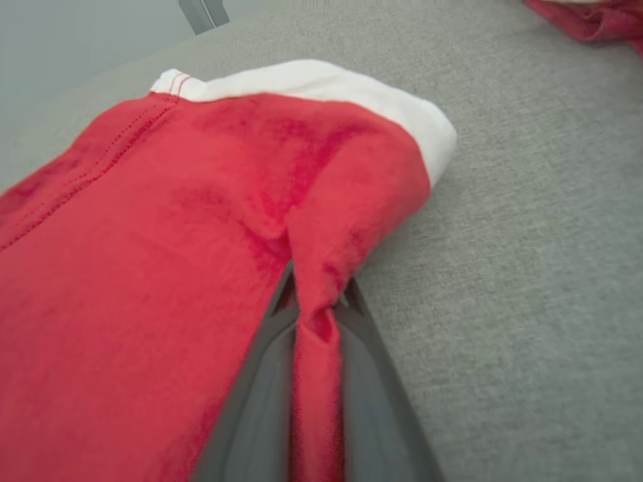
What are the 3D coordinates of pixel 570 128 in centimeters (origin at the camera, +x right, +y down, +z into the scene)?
(9.8, -4.5, 13.3)

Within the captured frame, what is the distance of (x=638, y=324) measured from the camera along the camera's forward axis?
0.095m

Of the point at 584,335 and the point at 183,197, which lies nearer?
the point at 584,335

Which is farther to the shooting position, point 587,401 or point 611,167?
point 611,167

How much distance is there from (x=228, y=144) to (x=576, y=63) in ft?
0.527

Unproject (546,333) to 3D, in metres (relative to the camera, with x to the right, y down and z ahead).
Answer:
(0.067, 0.027, 0.100)

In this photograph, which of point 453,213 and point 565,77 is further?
point 565,77

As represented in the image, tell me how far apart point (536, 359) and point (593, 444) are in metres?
0.023

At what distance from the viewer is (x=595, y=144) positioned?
0.127m

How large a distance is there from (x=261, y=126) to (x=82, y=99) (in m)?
0.272

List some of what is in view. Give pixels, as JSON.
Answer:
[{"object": "red cloth", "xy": [314, 294]}]

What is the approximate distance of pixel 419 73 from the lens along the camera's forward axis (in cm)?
17.3

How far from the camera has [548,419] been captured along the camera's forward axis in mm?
91

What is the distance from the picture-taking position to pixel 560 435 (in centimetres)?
8.8

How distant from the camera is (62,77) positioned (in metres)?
0.648

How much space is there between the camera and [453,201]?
0.421ft

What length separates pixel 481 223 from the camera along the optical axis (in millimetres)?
121

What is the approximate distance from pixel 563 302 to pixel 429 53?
14.6 centimetres
